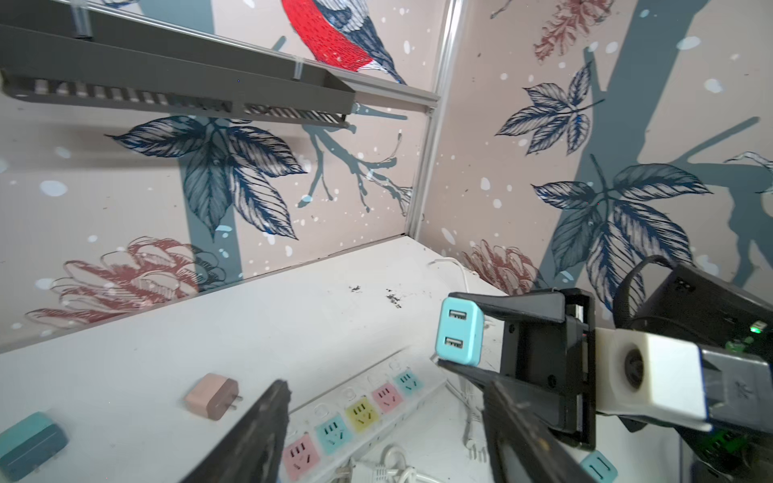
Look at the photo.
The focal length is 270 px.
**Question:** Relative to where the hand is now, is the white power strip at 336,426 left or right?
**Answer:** left

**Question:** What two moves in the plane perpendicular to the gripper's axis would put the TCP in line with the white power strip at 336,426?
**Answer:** 57 millimeters to the left, 261 millimeters down

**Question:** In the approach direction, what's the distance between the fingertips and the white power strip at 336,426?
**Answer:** 141 millimeters

